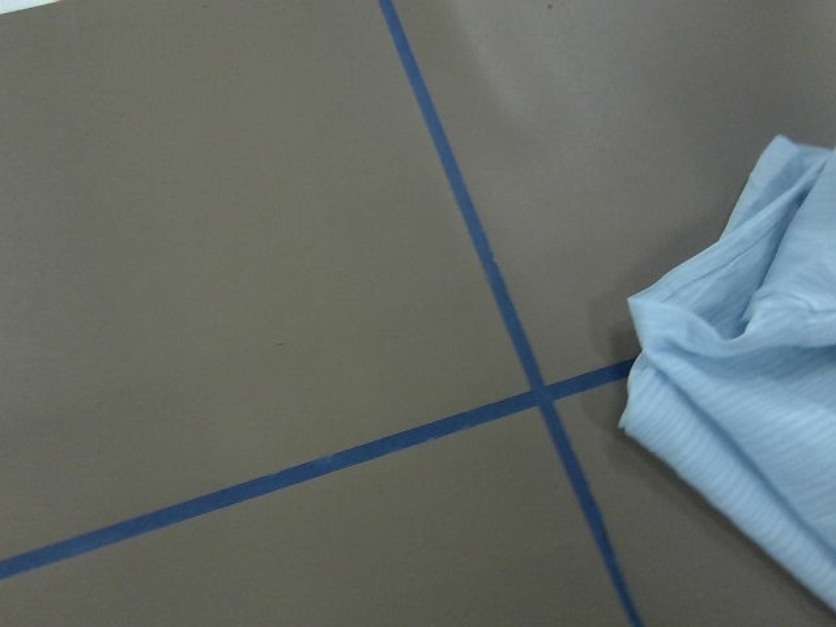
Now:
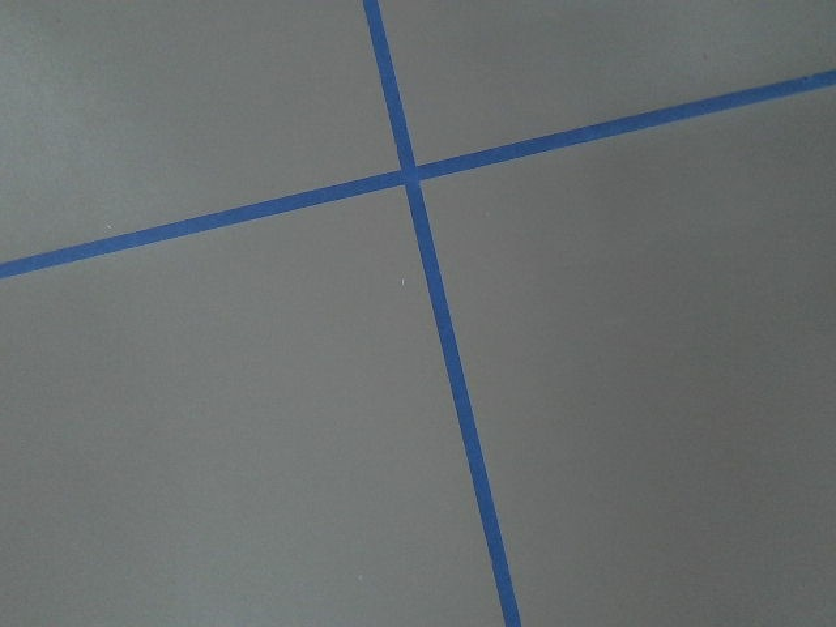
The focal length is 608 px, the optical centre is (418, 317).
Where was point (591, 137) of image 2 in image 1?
[129, 540]
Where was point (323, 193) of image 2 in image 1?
out of view
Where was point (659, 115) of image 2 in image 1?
[204, 505]
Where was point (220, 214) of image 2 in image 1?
out of view
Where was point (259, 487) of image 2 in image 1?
out of view
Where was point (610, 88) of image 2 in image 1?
[153, 479]
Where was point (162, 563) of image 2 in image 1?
out of view
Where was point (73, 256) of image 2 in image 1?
out of view
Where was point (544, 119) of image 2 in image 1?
[79, 523]
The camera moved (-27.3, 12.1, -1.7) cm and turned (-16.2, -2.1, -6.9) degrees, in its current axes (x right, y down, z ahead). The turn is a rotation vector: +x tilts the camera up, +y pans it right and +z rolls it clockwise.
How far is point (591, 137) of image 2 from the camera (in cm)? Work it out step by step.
Match in image 1: (129, 540)
Lens distortion: small
With the camera's turn undone = (129, 540) rotated by (16.2, 2.1, 6.9) degrees = (157, 325)
Parallax in x = 157 − 591 = -434 px
Pixels from centre = 157 − 418 = -261 px
Depth = (focal length × move right − pixels from centre × move ahead) ÷ parallax = (608 × (-27.3) − (-261) × (-1.7)) ÷ (-434) = (-16598.4 − 443.7) ÷ (-434) = -17042.1 ÷ (-434) = 39.3 cm
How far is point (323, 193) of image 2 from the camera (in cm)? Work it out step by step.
Match in image 1: out of view, so can't triangulate
Depth by eye ≈ 39.7 cm
